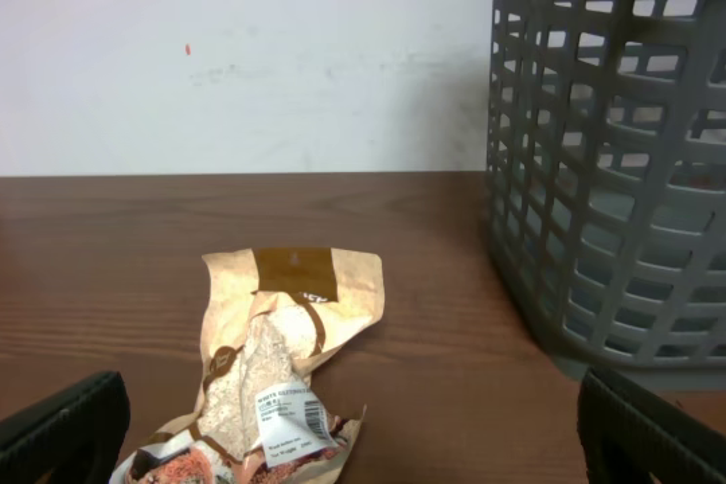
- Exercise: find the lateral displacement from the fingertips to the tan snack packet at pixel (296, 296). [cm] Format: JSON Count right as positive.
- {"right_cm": -2.8}
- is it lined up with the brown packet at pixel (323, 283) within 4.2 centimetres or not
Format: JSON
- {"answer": false}
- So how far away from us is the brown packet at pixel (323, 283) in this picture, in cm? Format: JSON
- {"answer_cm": 33.5}
